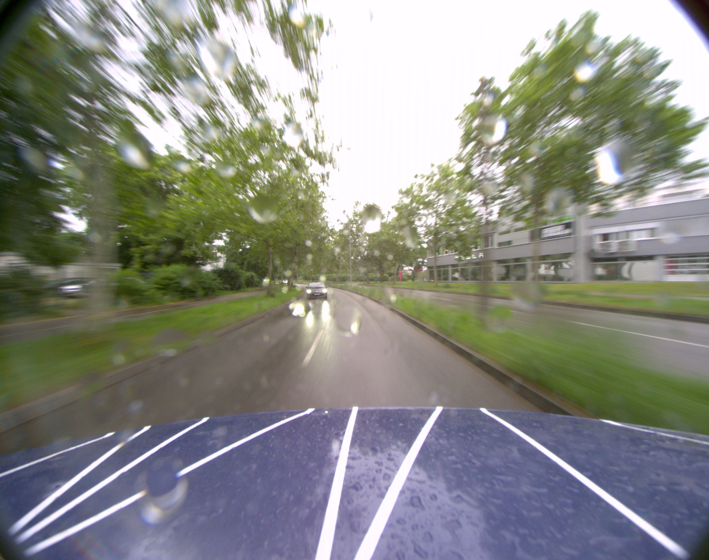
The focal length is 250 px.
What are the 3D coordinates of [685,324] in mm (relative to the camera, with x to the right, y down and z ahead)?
(9926, 1264, 7503)

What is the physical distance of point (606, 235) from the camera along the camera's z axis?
33205 millimetres

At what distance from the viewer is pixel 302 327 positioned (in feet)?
30.4

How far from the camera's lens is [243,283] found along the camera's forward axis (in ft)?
115

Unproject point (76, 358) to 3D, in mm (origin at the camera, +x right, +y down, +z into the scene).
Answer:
(-5783, 1561, 5154)

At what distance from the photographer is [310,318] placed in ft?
37.0

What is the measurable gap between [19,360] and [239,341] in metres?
4.09

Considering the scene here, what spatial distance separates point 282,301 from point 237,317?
262 inches

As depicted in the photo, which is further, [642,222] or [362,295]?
[642,222]

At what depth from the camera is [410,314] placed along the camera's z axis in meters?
9.50

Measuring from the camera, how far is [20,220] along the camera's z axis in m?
9.87

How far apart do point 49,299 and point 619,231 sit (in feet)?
156

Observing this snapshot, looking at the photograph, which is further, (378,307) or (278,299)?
(278,299)

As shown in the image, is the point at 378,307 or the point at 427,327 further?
the point at 378,307

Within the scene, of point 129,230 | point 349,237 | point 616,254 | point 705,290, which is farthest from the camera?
point 349,237

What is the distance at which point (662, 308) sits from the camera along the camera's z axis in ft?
29.0

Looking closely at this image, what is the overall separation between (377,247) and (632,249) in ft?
102

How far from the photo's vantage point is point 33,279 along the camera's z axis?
34.6ft

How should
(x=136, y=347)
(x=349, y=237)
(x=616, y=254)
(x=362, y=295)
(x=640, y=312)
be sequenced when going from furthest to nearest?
(x=349, y=237), (x=616, y=254), (x=362, y=295), (x=640, y=312), (x=136, y=347)

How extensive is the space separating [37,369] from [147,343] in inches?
77.0

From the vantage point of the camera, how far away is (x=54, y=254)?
468 inches

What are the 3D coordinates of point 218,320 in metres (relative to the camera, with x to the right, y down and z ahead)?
(-5.45, 1.48, 9.89)

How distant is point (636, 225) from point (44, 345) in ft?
148
